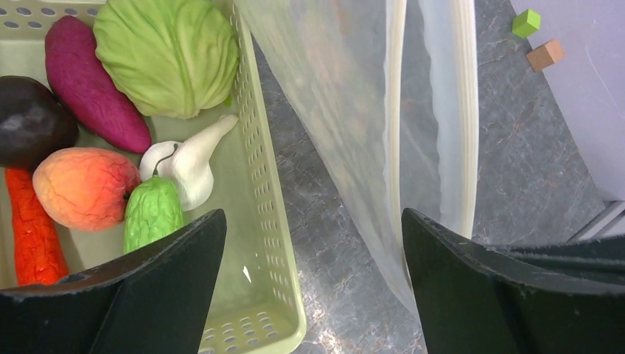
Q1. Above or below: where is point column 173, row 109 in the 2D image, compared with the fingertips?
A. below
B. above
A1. B

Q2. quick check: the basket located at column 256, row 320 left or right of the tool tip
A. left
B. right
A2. A

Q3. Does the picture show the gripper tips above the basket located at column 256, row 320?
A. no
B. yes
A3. B

